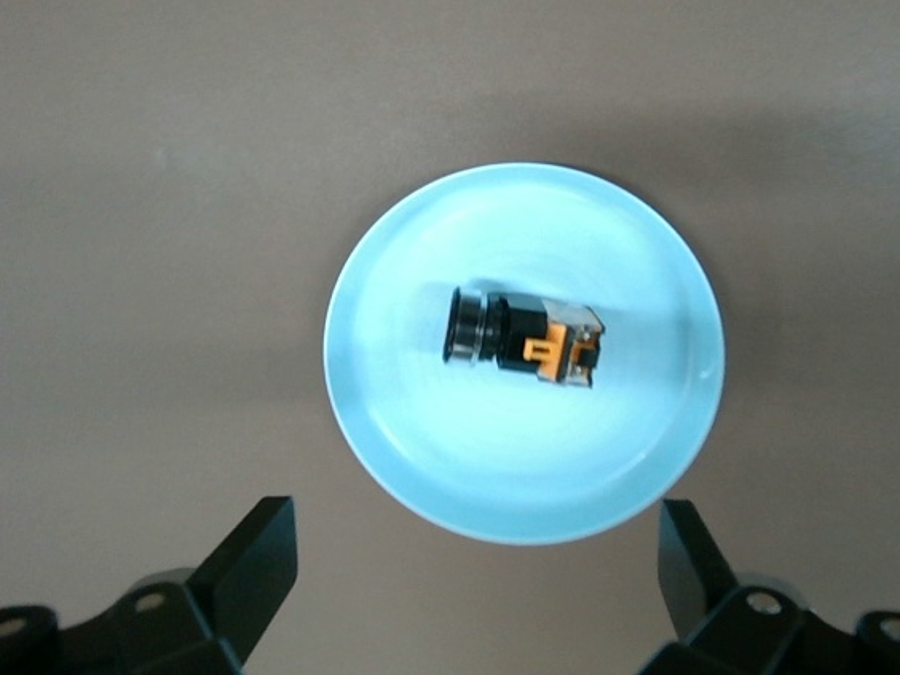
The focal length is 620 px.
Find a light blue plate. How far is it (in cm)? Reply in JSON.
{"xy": [498, 455], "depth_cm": 31.2}
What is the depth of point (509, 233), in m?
0.28
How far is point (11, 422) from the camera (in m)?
0.33
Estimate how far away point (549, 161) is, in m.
0.28
